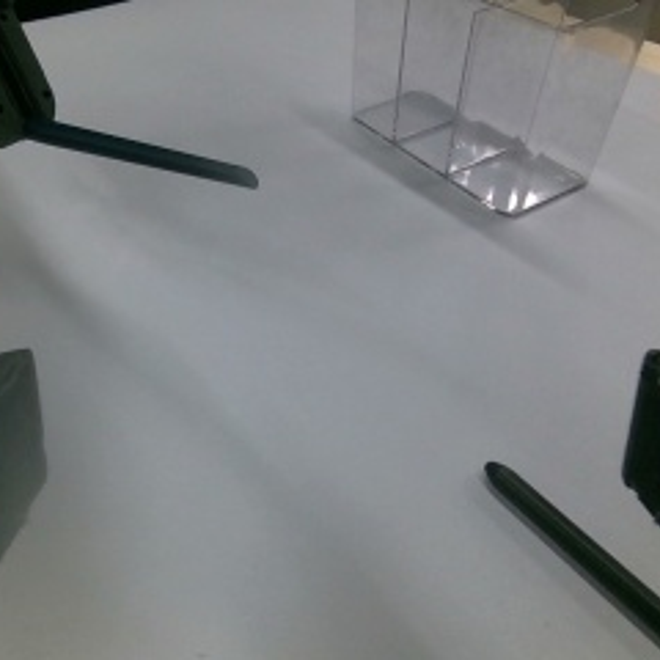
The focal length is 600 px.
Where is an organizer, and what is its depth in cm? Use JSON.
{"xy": [490, 75], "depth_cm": 24.7}
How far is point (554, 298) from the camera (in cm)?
23.6
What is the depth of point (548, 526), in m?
0.168
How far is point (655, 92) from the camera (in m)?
0.354
